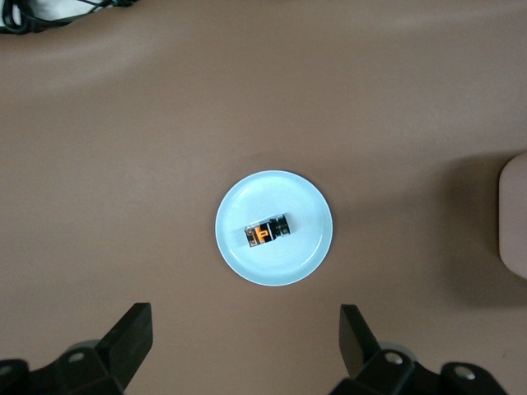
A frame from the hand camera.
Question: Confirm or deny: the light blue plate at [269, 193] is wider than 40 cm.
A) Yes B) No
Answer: B

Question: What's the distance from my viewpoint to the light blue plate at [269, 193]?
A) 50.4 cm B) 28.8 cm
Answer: A

